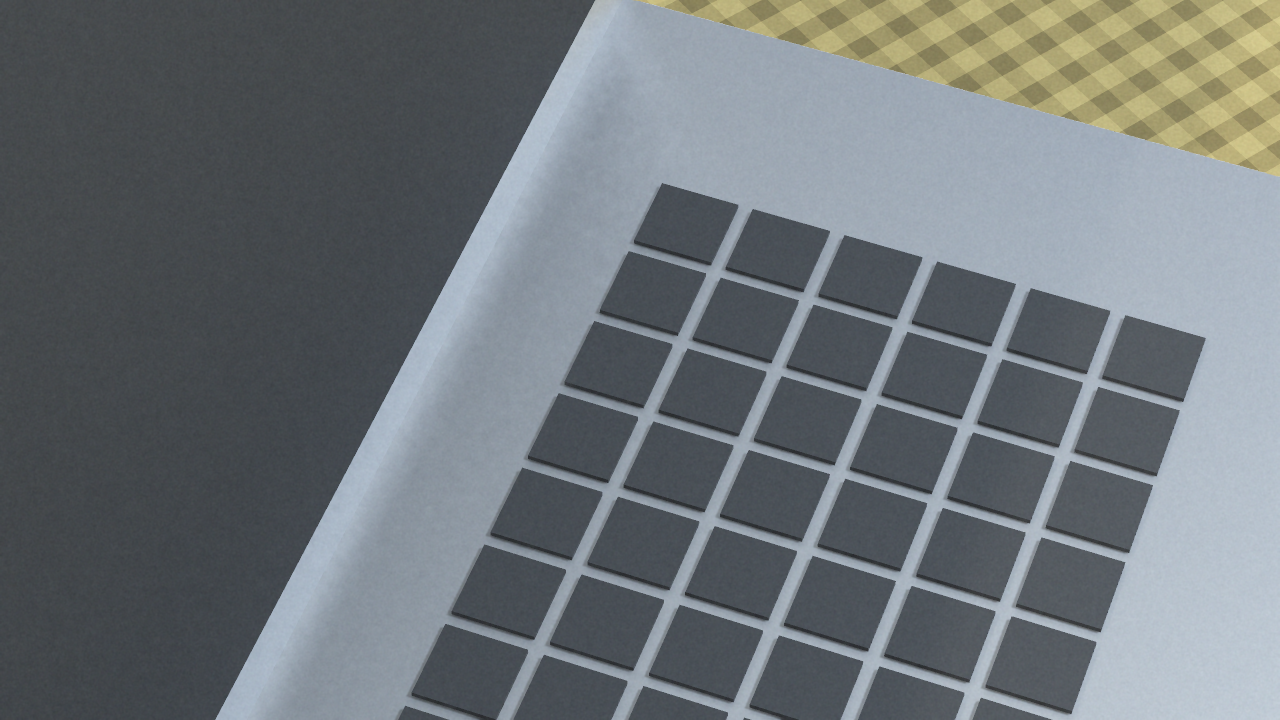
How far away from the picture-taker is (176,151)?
648mm

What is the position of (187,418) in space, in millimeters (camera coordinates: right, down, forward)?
(-77, 10, 657)

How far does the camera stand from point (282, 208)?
26.78 inches

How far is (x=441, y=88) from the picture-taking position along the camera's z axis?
0.730 meters

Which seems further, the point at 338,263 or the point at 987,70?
the point at 987,70

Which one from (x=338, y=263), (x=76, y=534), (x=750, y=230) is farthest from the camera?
(x=750, y=230)

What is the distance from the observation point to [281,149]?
67.8cm

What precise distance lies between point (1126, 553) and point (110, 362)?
19.5 cm

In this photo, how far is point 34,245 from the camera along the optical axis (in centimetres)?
61.2

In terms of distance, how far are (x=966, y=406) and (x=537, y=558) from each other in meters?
0.088

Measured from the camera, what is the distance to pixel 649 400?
0.731m

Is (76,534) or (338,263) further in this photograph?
(338,263)

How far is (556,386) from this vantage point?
0.733 m

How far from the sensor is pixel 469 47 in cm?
73.8

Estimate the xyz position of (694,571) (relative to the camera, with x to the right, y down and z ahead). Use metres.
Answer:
(0.010, 0.039, 0.705)

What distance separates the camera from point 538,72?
765 millimetres

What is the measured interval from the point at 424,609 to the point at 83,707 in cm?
8.4

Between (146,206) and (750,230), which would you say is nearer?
(146,206)

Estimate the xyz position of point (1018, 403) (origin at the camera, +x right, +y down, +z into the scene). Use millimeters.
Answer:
(72, 8, 731)

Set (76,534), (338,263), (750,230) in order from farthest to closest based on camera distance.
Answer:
(750,230) > (338,263) > (76,534)

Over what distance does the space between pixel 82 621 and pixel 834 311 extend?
0.584 feet

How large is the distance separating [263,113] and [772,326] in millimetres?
120

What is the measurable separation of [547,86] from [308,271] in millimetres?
97
